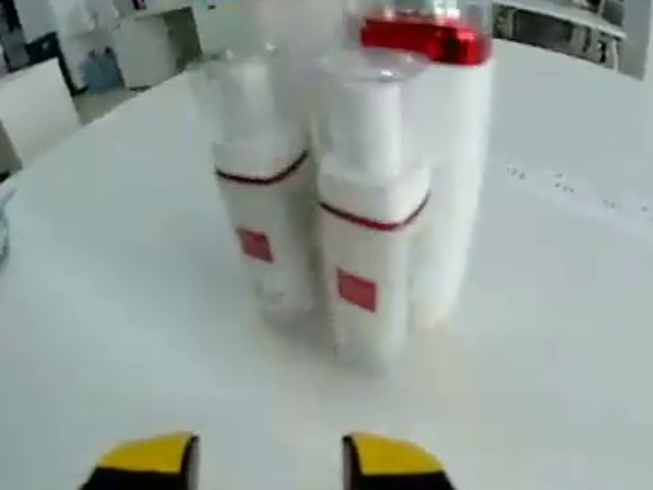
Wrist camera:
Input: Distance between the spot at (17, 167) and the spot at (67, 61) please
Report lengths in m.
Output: Best guess: 2.912 metres.
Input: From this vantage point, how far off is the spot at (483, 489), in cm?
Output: That's 11.4 centimetres.
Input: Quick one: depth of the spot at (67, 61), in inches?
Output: About 131.5 inches from the camera.
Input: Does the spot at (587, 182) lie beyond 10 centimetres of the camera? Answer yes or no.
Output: yes
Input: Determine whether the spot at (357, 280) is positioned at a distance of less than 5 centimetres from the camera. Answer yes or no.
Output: no
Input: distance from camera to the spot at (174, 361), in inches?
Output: 6.5 inches or so.
